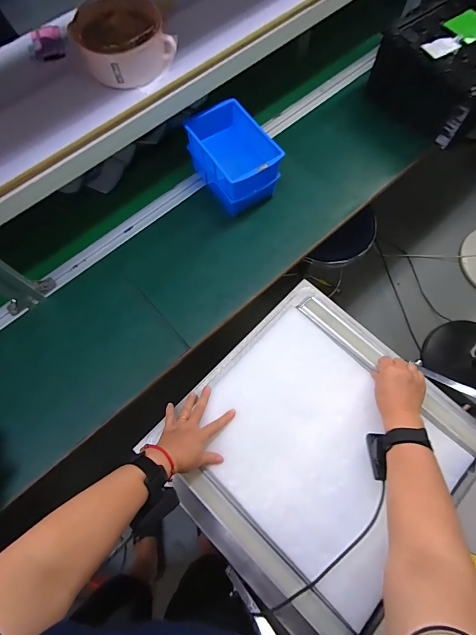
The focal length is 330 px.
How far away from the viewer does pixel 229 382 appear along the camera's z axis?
0.631 m

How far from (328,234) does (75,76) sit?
0.597 meters

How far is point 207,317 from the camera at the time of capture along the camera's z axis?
0.695m

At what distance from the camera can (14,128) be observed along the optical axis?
0.609 metres

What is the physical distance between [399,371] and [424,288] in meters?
1.197

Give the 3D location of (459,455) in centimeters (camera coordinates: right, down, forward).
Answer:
(39.1, 24.3, 58.7)

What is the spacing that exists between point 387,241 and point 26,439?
147.1 cm

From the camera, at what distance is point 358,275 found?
146.6 centimetres

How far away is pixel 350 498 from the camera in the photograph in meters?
0.568

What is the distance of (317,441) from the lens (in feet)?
1.975

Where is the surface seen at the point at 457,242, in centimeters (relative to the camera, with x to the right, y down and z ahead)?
(102.6, -34.7, 155.3)

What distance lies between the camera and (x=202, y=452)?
1.858ft

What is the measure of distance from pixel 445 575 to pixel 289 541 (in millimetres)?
257

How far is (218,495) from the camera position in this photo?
0.573 metres

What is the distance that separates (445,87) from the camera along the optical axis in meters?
0.723

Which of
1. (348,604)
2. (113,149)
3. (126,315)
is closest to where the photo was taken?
(348,604)

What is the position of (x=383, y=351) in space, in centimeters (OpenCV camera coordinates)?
(28.9, 6.9, 65.9)

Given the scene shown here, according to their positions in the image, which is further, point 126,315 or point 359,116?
point 359,116

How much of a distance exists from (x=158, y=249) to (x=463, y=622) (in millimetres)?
727

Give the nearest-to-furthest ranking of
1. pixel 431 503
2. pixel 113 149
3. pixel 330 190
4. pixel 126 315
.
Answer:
pixel 431 503
pixel 113 149
pixel 126 315
pixel 330 190

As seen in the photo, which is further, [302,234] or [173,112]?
[302,234]

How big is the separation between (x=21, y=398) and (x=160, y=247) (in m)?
0.405

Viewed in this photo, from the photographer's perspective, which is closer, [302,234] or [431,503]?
[431,503]
